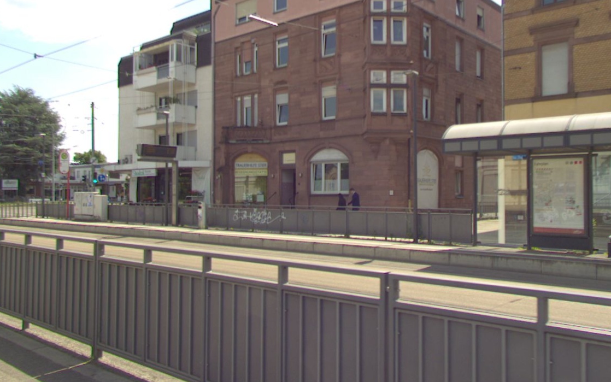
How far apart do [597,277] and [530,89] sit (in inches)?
566

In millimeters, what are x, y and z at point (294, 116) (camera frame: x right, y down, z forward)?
(-649, -4225, 31716)

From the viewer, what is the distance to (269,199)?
108ft

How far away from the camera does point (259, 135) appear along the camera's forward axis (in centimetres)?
3299

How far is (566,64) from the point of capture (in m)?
21.9

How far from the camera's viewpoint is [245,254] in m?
16.0

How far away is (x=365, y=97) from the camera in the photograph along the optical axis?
28.2 metres

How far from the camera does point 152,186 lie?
135 ft

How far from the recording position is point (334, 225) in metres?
17.1

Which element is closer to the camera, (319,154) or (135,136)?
(319,154)

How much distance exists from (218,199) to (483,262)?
2646 centimetres

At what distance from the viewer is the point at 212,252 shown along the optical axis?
16.8 metres

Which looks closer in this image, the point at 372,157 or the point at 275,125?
the point at 372,157

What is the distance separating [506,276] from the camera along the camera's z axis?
11.1 metres

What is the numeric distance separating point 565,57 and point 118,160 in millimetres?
34563

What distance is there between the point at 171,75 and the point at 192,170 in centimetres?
642

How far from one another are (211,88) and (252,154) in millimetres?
6673

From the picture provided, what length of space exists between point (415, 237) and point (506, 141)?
13.9 feet

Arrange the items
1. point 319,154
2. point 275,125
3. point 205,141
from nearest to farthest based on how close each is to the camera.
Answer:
point 319,154, point 275,125, point 205,141

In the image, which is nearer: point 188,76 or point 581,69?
point 581,69

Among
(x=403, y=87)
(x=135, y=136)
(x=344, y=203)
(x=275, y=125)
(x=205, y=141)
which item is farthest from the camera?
(x=135, y=136)

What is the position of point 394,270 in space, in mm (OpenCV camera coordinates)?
(2011, 1743, 12302)

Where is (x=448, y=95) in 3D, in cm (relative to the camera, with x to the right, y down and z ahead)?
(856, -551, 3228)
